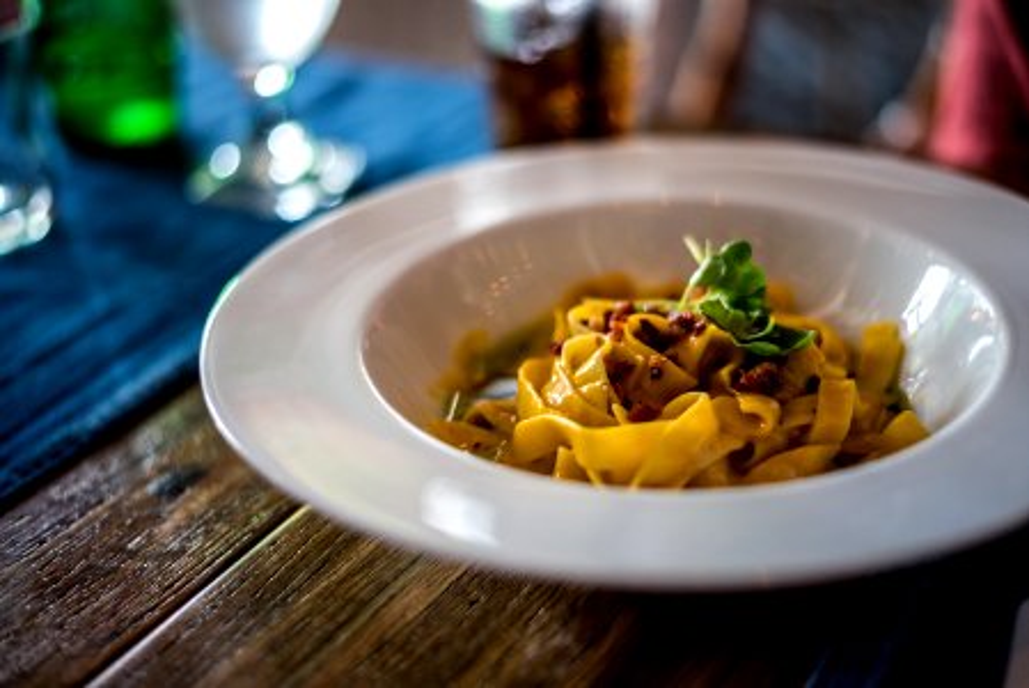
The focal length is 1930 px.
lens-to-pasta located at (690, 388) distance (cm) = 52.9
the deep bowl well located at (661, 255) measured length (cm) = 18.5
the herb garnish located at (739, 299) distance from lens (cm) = 53.0
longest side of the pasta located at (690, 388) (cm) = 12.1
